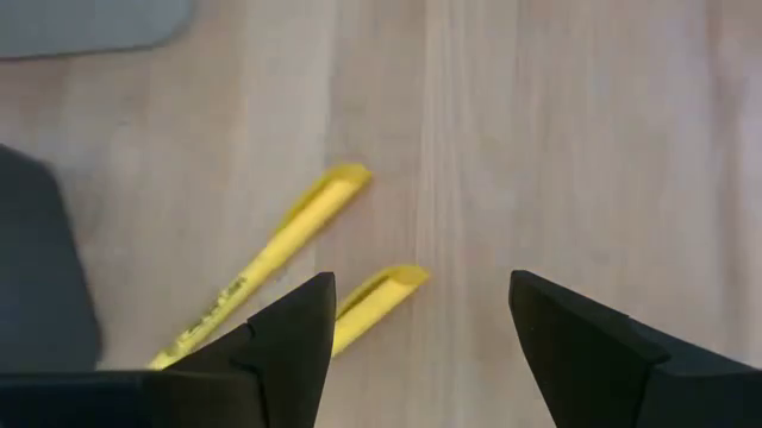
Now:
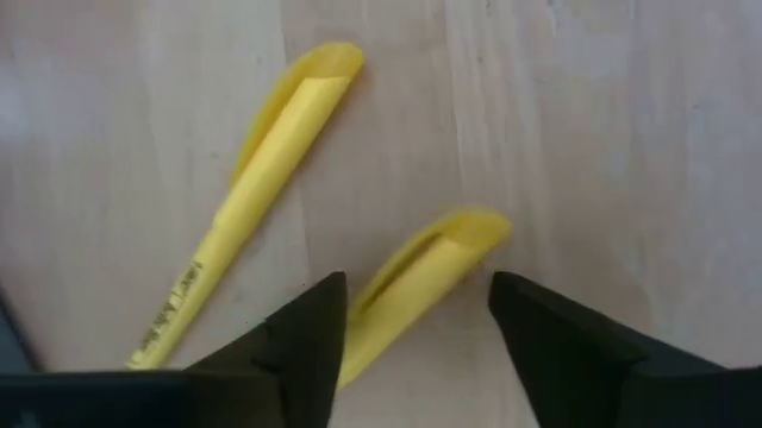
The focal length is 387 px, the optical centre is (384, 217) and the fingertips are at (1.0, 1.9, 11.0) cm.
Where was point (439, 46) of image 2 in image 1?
[415, 177]
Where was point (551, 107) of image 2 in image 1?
[472, 223]
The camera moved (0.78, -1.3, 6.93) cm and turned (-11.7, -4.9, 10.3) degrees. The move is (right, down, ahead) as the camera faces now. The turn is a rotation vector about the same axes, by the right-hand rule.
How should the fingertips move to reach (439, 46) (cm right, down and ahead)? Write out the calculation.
In image 1: (415, 177)
Lens distortion: small
With the camera's turn undone = (415, 177) rotated by (11.7, 4.9, -10.3) degrees = (435, 85)
Parallax in y = 85 - 46 = 39 px
Pixels from centre = 85 - 217 = -132 px
Depth = (focal length * move down - pixels from centre * move ahead) / parallax = (387 * (-1.3) - (-132) * 6.93) / 39 = (-503.1 - (-914.76)) / 39 = 411.66 / 39 = 10.6 cm
Right of the camera = (x - centre x) * depth / focal length = (439 - 384) * 10.6 / 387 = 1.5 cm
Down from the camera = (y - centre y) * depth / focal length = (46 - 217) * 10.6 / 387 = -4.7 cm
From the fingertips = (right, down, depth) - fingertips = (1.5, -4.7, 10.6) - (1.0, 1.9, 11.0) = (0.5, -6.6, -0.4) cm
Between the fingers? no
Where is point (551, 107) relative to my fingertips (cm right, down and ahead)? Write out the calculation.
In image 1: (472, 223)
Lens distortion: small
With the camera's turn undone = (472, 223) rotated by (11.7, 4.9, -10.3) degrees = (502, 123)
Parallax in x = 502 - 551 = -49 px
Pixels from centre = 502 - 384 = 118 px
Depth = (focal length * move right - pixels from centre * move ahead) / parallax = (387 * 0.78 - 118 * 6.93) / (-49) = (301.86 - 817.74) / (-49) = -515.88 / (-49) = 10.5 cm
Right of the camera = (x - centre x) * depth / focal length = (551 - 384) * 10.5 / 387 = 4.5 cm
Down from the camera = (y - centre y) * depth / focal length = (107 - 217) * 10.5 / 387 = -3.0 cm
From the fingertips = (right, down, depth) - fingertips = (4.5, -3.0, 10.5) - (1.0, 1.9, 11.0) = (3.5, -4.9, -0.5) cm
Between the fingers? no
